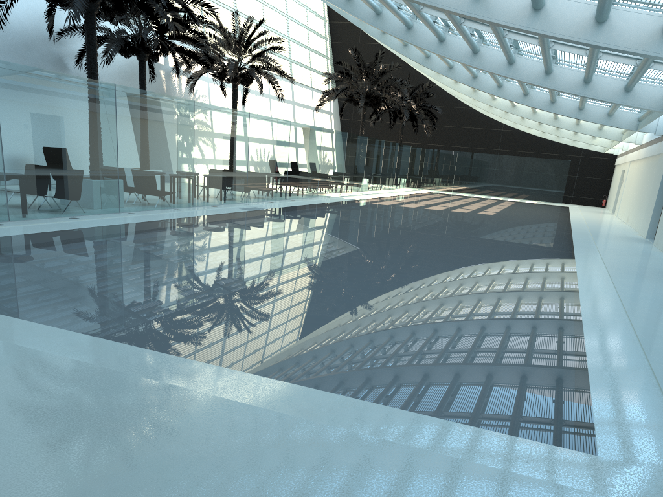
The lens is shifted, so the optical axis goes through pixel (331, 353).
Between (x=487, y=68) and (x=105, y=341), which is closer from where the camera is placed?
(x=105, y=341)

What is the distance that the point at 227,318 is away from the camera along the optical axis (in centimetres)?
579

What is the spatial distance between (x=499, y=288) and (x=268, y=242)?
14.9 feet

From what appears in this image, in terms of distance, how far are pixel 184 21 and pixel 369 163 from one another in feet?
39.5

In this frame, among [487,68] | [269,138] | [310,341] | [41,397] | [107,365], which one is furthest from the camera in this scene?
[269,138]

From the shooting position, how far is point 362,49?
128ft

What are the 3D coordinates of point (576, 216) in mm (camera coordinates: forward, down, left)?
(26104, -6340, -11333)

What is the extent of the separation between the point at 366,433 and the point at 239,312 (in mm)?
2889

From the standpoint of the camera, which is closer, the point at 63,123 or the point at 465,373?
the point at 465,373

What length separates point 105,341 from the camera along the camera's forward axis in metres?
4.81

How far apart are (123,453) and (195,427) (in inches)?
18.7

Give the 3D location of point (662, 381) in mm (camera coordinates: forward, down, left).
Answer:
(4941, 245, -2899)

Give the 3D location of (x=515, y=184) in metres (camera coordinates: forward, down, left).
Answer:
(36.66, -11.01, -11.92)

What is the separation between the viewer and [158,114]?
43.4ft

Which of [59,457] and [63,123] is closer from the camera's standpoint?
[59,457]

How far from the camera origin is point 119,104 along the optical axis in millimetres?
12045

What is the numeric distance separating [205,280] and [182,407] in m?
3.94

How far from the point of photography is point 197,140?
14779 millimetres

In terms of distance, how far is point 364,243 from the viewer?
11.8 meters

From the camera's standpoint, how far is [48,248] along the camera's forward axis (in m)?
8.42

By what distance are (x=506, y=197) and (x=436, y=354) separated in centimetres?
3508

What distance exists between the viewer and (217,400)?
3788 mm

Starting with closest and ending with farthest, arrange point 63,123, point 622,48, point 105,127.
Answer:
point 622,48
point 63,123
point 105,127
